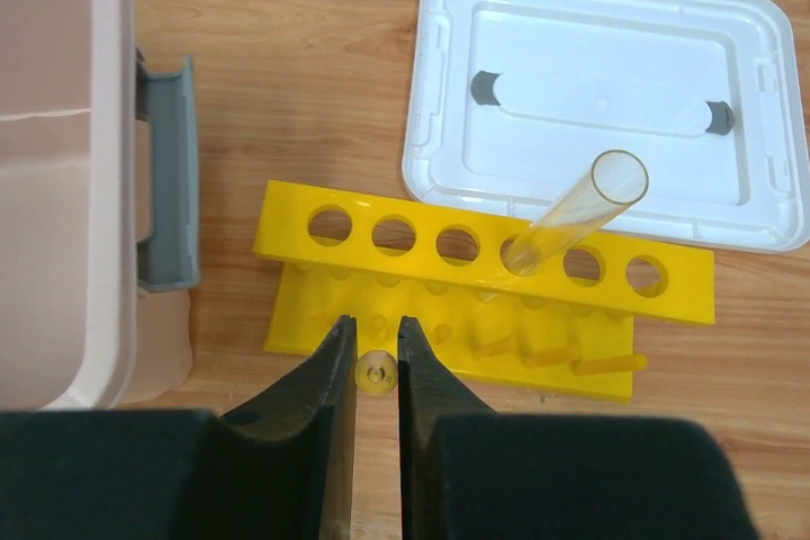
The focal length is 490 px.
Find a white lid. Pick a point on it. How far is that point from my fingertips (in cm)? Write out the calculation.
Where the fingertips would meet: at (381, 331), depth ~ 14.9 cm
White lid: at (604, 68), depth ~ 37.6 cm
Forward = object depth - fingertip depth = 37.6 - 14.9 = 22.7 cm
Right of the fingertips ~ 16.6 cm
Down from the fingertips ~ -17.5 cm
Distance = sqrt(forward**2 + right**2 + down**2) = sqrt(22.7**2 + 16.6**2 + (-17.5)**2) = 33.1 cm
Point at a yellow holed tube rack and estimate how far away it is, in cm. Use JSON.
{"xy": [361, 234], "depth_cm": 23.6}
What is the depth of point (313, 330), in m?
0.298
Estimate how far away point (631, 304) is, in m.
0.234
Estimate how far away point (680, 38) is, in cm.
38.9
